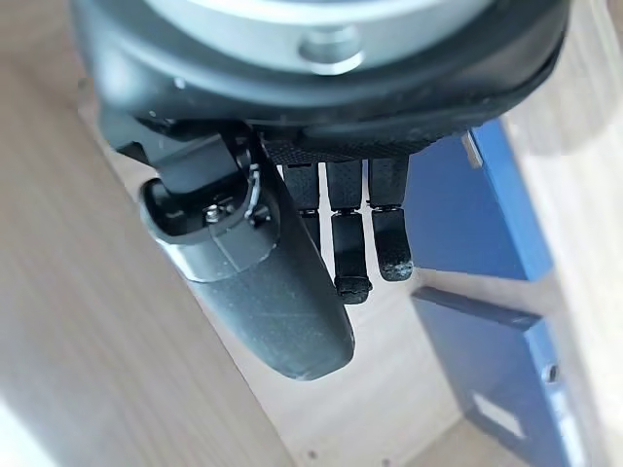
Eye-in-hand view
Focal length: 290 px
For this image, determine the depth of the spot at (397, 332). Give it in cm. 48.4 cm.
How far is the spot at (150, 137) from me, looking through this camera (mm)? About 52 mm from the camera.
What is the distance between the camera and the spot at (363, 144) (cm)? I'd say 6.8 cm.
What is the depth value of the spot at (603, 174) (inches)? 9.2 in or so.
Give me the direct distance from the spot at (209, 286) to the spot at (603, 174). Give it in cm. About 31.2 cm, straight-line.
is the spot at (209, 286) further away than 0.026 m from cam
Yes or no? Yes
